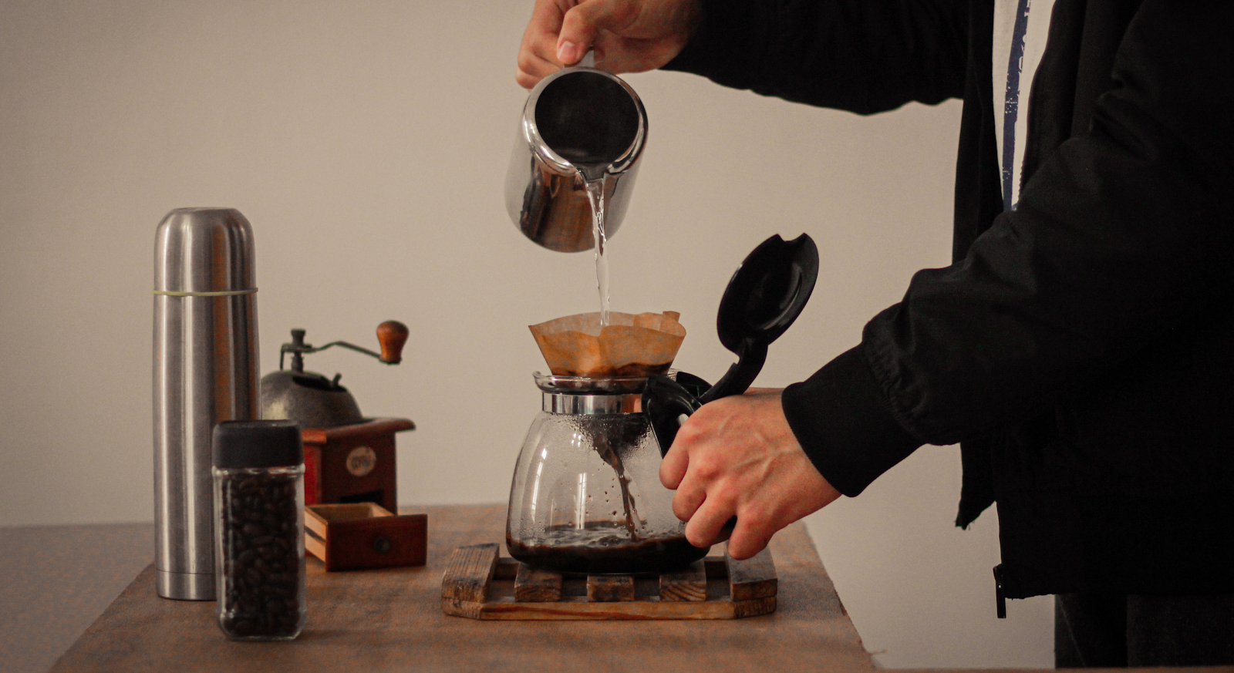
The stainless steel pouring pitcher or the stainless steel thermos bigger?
The stainless steel thermos
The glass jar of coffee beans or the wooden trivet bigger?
The wooden trivet
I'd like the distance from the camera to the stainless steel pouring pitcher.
44.0 inches
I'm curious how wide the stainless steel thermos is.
2.7 inches
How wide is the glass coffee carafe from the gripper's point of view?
5.4 inches
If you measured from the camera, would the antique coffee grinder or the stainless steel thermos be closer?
The stainless steel thermos
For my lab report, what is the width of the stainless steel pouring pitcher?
3.6 inches
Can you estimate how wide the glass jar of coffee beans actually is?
2.1 inches
